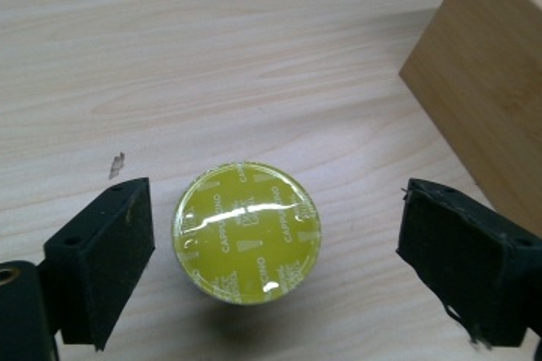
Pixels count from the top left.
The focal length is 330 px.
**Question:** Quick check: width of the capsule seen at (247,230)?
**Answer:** approximately 0.051 meters

